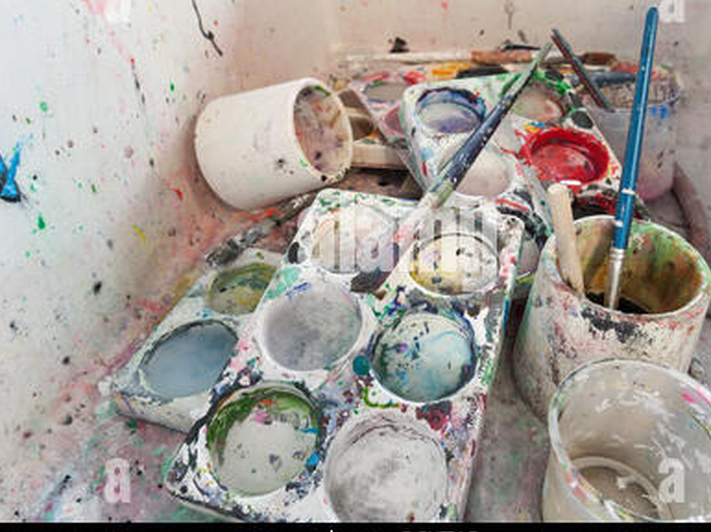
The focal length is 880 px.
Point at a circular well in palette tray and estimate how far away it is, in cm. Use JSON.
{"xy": [386, 471], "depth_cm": 42.8}
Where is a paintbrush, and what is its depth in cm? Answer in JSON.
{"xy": [630, 163], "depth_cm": 44.0}
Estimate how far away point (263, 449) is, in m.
0.44
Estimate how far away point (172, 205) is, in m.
0.57
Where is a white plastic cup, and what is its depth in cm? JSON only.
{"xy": [274, 143], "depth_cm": 56.0}
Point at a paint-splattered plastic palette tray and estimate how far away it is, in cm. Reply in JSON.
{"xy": [359, 375], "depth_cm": 44.0}
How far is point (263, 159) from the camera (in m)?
0.57
